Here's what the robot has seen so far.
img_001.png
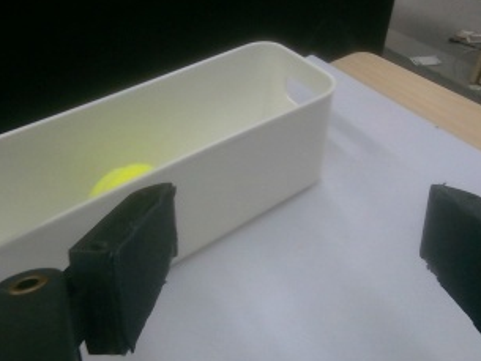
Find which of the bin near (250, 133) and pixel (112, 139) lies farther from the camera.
Pixel (112, 139).
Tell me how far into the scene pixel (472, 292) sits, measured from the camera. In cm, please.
7.5 cm.
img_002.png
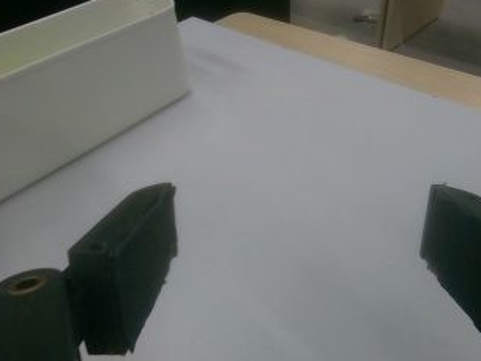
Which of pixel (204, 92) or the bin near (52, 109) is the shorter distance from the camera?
The bin near (52, 109).
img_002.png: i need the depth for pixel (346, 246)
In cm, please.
22.9 cm.
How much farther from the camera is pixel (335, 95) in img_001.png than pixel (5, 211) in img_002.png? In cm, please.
8.6 cm.
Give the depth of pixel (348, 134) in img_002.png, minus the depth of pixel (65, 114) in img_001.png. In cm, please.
6.5 cm.
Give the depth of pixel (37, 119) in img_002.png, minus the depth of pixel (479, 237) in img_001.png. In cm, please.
21.9 cm.
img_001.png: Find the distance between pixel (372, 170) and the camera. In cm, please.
29.8 cm.
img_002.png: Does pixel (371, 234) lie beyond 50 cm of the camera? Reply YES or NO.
NO.
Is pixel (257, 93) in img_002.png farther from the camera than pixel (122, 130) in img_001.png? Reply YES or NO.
YES.
